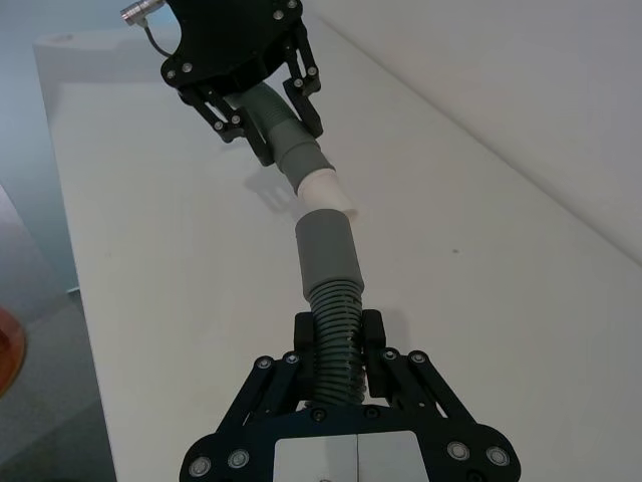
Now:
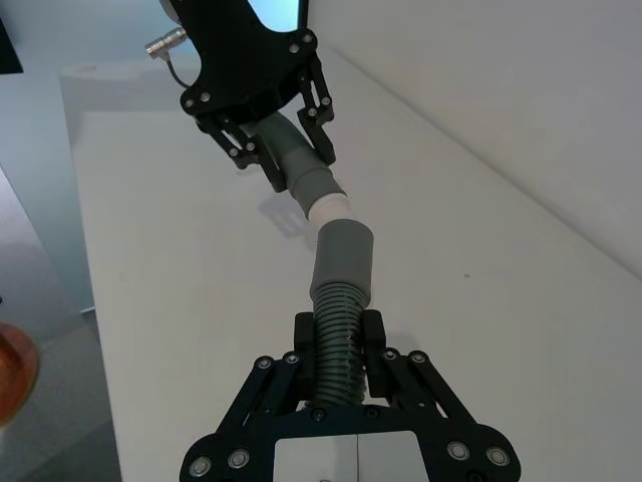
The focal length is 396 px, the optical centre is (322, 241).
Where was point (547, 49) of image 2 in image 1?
[539, 19]
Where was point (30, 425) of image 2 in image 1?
[20, 404]
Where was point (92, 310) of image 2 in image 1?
[78, 291]
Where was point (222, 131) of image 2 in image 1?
[205, 103]
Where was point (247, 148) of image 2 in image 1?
[232, 121]
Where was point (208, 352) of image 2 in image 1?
[195, 328]
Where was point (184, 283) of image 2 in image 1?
[170, 259]
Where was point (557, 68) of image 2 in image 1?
[549, 39]
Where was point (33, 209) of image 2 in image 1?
[13, 187]
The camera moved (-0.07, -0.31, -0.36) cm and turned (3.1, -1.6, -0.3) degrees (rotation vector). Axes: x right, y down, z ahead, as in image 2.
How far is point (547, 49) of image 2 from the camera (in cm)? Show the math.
Same point in image 1: (539, 19)
Lens distortion: small
Without the rotation = (539, 19) rotated by (-3.1, 1.6, 0.3) degrees = (548, 44)
Parallax in y = 44 − 49 = -5 px, too small to triangulate
Depth ≈ 40.9 cm
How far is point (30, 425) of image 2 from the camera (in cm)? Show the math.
Same point in image 1: (20, 404)
Lens distortion: small
Without the rotation = (20, 404) rotated by (-3.1, 1.6, 0.3) degrees = (29, 424)
Parallax in x = 29 − 30 = -1 px, too small to triangulate
Depth ≈ 100.2 cm
